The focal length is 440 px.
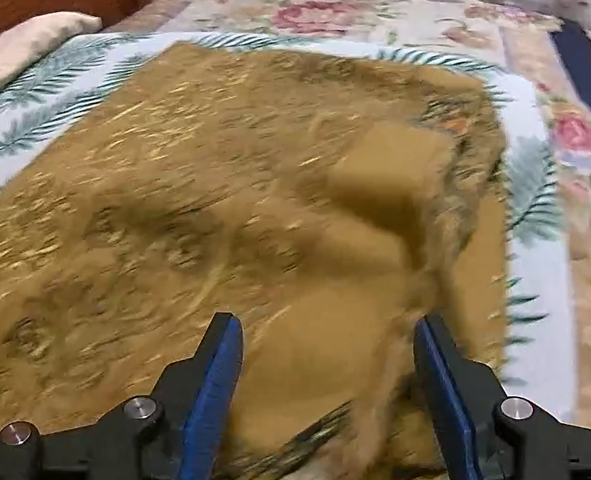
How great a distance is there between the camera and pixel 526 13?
1201 mm

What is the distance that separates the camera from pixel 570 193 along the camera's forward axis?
2.040 feet

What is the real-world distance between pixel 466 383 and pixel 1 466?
0.099 metres

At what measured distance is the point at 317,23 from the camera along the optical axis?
1140mm

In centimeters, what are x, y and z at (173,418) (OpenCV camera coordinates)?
(-2.5, 3.6, 8.2)

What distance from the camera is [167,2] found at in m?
1.268

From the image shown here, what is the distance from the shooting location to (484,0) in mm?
1728

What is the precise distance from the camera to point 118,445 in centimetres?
7.0

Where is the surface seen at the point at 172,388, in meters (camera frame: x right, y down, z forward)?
(-0.027, 0.033, 0.091)

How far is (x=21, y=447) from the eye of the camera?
6.7 centimetres

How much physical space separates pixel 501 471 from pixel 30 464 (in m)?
0.087

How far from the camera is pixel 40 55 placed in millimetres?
452

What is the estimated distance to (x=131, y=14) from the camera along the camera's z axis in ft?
4.297

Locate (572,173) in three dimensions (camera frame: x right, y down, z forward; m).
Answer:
(0.483, -0.112, 0.655)
